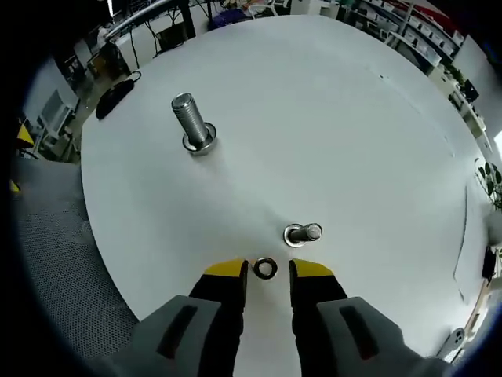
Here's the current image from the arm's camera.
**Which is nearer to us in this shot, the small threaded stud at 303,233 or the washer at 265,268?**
Looks like the small threaded stud.

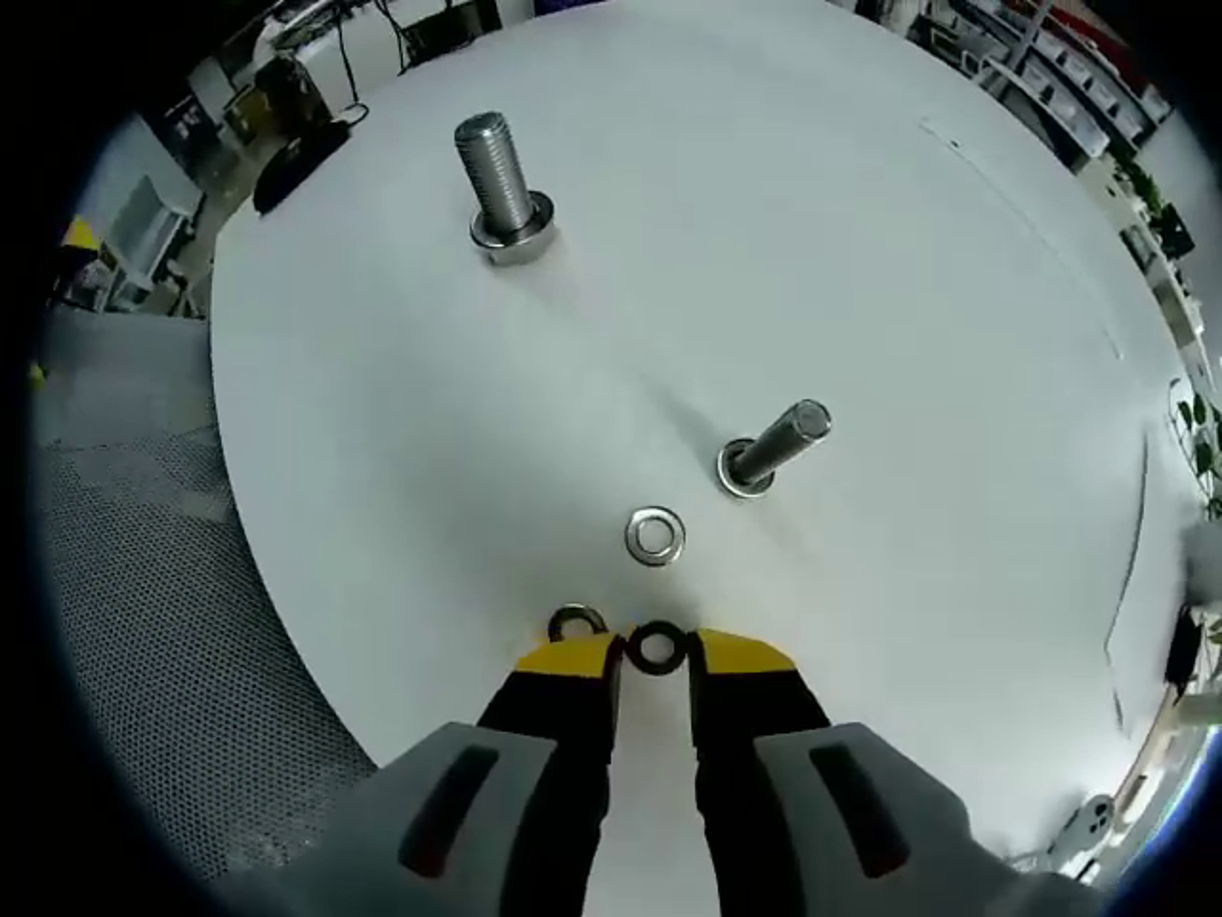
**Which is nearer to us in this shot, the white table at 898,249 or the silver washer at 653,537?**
Looks like the silver washer.

